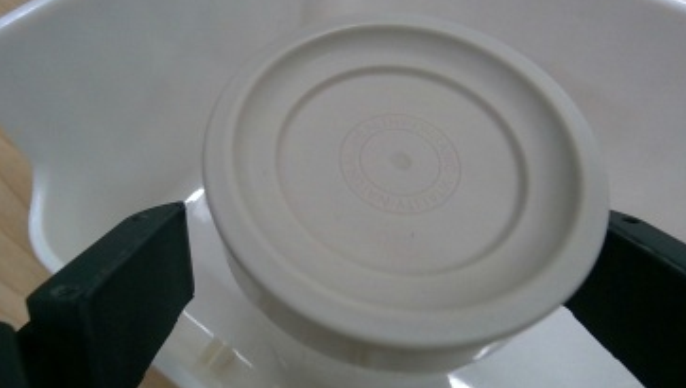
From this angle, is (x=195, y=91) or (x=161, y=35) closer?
(x=161, y=35)

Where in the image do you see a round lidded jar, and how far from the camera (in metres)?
(405,184), 0.085 metres

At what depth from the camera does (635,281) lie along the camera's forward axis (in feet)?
0.24

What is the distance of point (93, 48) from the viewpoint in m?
0.12

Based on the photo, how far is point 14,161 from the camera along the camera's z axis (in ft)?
0.59

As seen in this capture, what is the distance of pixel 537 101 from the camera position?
91 mm

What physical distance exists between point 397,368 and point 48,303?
0.184 ft

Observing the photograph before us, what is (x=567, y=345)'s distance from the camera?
0.15 m

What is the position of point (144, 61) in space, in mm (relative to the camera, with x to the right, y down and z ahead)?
(-64, -43, 131)

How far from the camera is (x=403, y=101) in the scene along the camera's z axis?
0.314 ft

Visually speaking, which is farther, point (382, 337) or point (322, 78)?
point (322, 78)

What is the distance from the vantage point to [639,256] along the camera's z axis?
71 mm

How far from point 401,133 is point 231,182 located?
0.127ft

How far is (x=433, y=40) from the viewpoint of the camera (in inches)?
3.96

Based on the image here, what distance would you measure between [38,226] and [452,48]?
0.12 metres

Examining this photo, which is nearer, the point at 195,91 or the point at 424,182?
the point at 424,182

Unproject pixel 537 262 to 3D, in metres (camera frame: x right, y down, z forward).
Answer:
(0.034, 0.012, 0.072)

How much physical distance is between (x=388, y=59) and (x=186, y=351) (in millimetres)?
117
